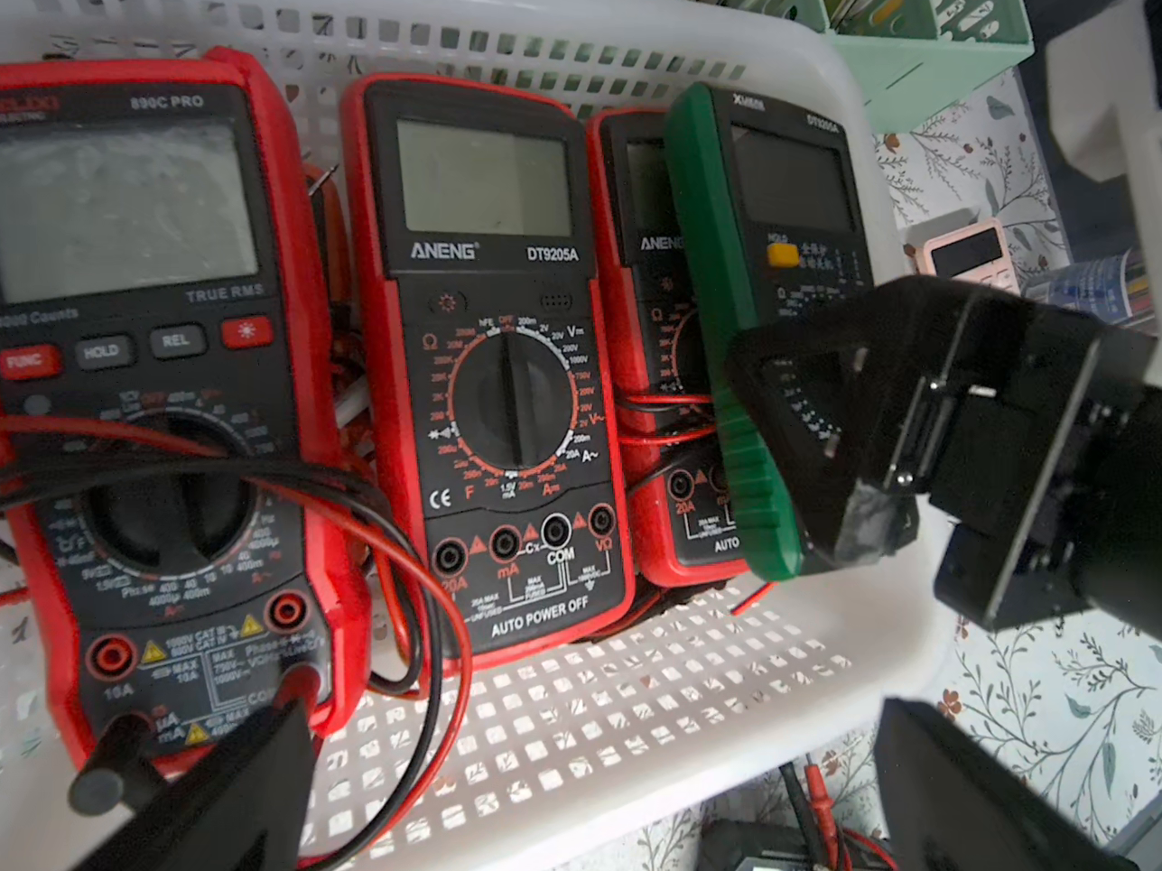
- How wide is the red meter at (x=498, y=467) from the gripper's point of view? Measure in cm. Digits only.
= 8.3
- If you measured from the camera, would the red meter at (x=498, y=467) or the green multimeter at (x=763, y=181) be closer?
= red meter
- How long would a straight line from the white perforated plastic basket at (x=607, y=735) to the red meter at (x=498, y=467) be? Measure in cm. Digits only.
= 9.5
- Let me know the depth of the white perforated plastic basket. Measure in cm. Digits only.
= 21.1
